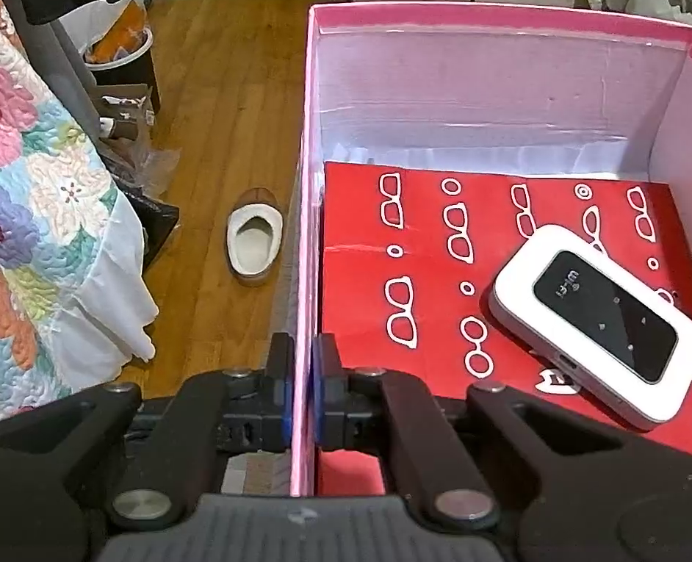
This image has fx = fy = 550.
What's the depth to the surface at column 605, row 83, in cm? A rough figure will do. around 25 cm
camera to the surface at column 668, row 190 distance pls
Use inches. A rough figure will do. around 11 in
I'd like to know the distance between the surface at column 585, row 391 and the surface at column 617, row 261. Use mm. around 76 mm
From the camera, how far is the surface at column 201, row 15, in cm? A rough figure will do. around 187 cm
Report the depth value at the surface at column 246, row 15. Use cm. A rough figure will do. around 184 cm
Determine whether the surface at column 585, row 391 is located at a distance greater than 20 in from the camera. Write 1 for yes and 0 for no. 0
